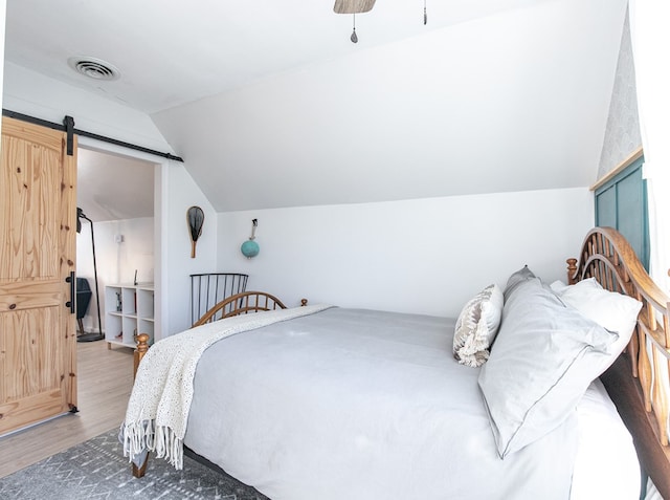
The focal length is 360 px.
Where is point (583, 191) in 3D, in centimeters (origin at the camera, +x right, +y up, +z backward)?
(175, 41, -252)

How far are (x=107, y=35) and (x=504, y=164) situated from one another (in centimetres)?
270

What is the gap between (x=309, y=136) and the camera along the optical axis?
2.95 meters

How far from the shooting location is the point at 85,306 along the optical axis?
5.14 metres

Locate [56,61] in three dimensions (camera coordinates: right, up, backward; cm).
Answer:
(-194, 131, -248)

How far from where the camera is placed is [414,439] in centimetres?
116

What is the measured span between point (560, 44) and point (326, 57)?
134 cm

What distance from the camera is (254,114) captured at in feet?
9.70

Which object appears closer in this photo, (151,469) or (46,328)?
(151,469)

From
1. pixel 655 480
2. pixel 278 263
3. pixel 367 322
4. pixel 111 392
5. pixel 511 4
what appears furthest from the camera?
pixel 278 263

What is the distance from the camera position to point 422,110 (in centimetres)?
245

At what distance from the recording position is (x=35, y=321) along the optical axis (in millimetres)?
2473

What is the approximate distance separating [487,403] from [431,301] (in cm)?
184

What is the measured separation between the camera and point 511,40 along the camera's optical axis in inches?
76.8

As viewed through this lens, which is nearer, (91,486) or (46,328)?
(91,486)

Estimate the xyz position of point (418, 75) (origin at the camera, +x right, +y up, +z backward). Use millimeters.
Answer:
(528, 1103, -2268)

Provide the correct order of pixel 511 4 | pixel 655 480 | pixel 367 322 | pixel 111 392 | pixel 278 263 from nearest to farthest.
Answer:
pixel 655 480, pixel 511 4, pixel 367 322, pixel 111 392, pixel 278 263

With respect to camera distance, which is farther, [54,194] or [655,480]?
[54,194]

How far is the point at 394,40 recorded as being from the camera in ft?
6.97

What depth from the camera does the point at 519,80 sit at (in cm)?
211

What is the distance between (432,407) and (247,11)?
82.2 inches

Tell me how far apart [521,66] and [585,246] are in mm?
1123

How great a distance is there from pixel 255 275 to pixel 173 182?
4.18ft
